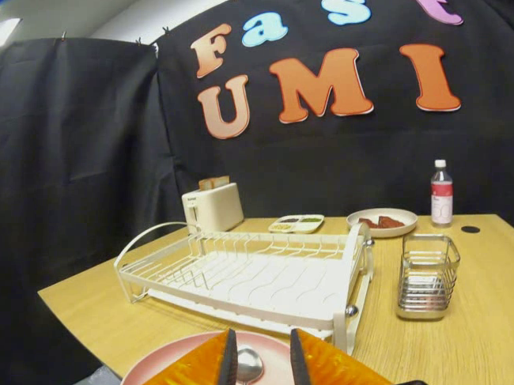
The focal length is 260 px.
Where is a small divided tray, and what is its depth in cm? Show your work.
Location: (296, 224)
Edge pixels: (271, 224), (323, 224)
Apparent size = 323 - 271 = 52 px
True size ≈ 15.1 cm
Depth = focal length * true size / apparent size = 260 * 15.1 / 52 = 75.5 cm
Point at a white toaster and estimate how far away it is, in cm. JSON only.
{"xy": [213, 206], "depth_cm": 72.8}
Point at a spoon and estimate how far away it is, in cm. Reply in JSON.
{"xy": [248, 367], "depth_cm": 22.7}
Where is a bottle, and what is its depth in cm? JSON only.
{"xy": [441, 193], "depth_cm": 51.4}
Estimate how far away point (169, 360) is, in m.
0.238
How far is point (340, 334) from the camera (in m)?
0.193
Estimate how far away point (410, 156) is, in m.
0.674
